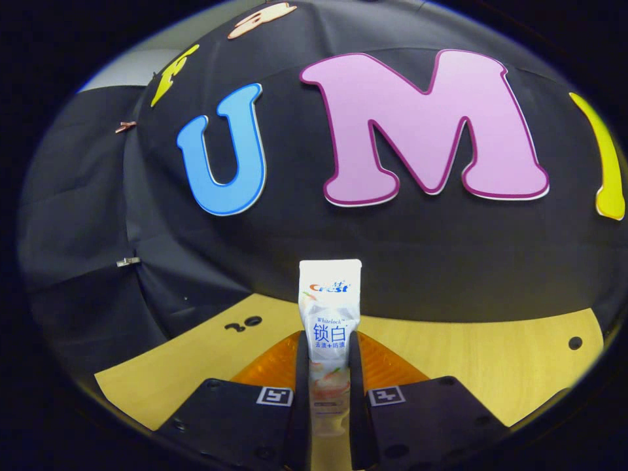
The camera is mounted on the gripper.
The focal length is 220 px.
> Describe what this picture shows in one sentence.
A gripper holds a white Crest tube over a light wooden surface, with large colorful letters on a black cloth backdrop behind it.
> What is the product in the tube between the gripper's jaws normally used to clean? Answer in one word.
Teeth
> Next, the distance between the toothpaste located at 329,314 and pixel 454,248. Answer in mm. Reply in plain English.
My estimate is 279 mm.
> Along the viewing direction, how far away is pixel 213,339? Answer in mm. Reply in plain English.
About 474 mm.
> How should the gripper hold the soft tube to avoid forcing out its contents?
Gently, without squeezing hard
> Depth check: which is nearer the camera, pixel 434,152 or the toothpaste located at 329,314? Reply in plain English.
Looks like the toothpaste located at 329,314.
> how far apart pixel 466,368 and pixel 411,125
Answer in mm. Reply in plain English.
My estimate is 466 mm.
